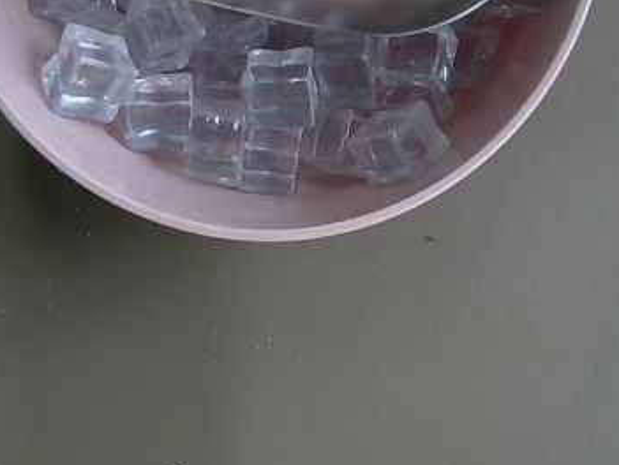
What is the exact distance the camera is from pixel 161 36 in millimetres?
280

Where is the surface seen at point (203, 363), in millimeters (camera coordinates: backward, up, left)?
(-344, -56, 45)

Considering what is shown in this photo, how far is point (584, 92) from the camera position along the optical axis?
33.7 centimetres

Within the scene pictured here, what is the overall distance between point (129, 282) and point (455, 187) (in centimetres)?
14.2

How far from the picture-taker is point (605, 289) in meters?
0.338

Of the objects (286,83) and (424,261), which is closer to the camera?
(286,83)

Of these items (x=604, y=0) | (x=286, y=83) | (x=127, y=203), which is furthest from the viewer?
(x=604, y=0)

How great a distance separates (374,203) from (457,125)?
1.77 inches

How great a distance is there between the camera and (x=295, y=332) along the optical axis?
0.342 meters

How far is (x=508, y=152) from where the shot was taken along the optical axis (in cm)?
33.8

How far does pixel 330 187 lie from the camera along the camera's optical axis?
29.0 cm

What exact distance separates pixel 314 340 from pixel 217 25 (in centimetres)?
13.5

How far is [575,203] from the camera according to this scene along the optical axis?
0.338 meters

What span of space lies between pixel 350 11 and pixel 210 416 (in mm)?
181

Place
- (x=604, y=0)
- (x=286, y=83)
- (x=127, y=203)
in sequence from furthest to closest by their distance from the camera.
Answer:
1. (x=604, y=0)
2. (x=286, y=83)
3. (x=127, y=203)

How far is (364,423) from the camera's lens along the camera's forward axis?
1.122ft

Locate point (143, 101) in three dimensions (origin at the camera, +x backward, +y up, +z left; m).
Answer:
(-0.287, 0.045, 0.057)

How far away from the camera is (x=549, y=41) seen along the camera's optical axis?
0.251 meters

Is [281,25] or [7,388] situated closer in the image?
[281,25]

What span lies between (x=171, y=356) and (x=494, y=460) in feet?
0.472

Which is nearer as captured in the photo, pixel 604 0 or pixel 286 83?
pixel 286 83

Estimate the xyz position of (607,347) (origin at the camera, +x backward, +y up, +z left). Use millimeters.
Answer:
(-338, -49, -125)

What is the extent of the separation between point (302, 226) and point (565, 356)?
15.0 centimetres
